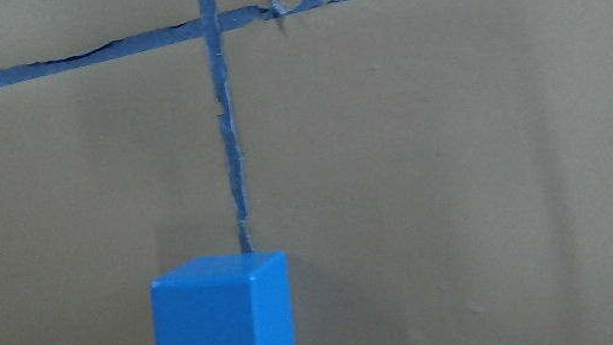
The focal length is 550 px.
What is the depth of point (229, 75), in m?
0.29
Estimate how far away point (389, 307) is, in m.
0.27
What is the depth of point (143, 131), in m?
0.30
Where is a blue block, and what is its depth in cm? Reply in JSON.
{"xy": [223, 321], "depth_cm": 23.8}
